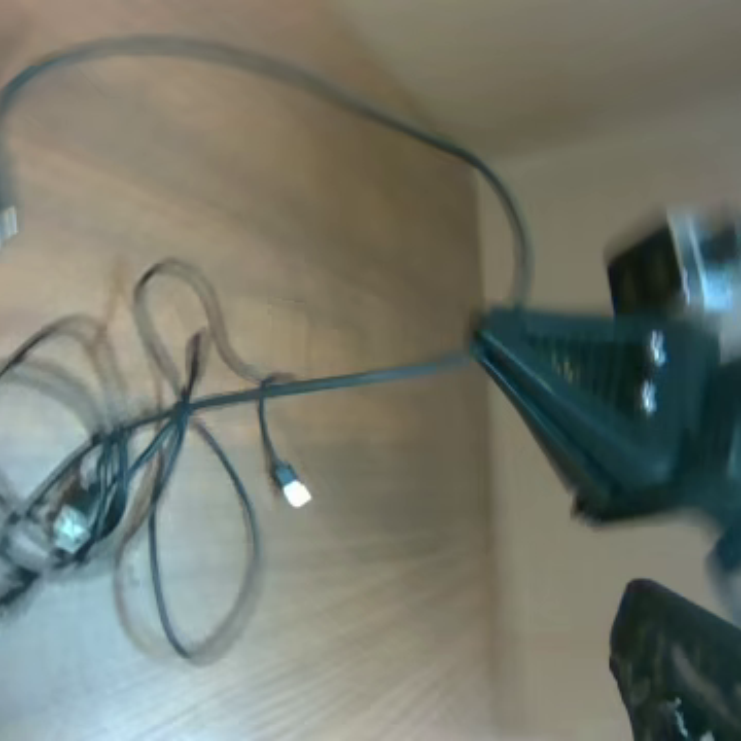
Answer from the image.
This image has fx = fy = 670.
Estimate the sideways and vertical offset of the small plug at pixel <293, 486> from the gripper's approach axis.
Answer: 0.4 inches to the left, 8.3 inches down.
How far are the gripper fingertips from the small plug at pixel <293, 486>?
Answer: About 15.2 inches.
